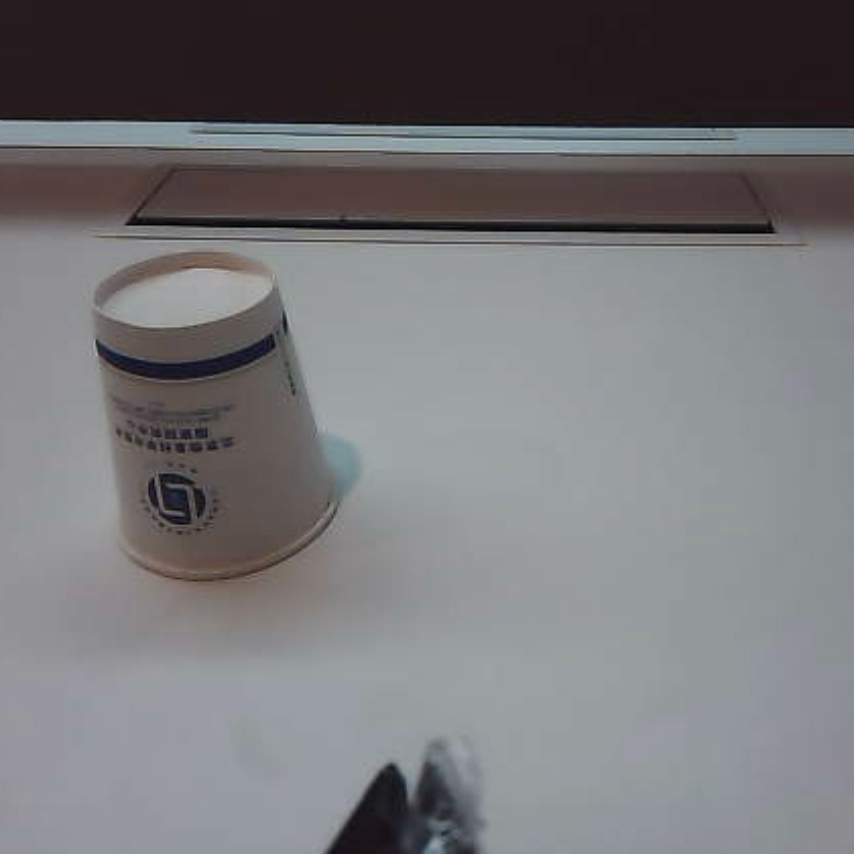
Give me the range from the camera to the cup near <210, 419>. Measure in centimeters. 27.7 cm.
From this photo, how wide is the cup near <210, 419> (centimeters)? 6.2 cm.
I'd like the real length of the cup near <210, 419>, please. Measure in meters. 0.107 m.
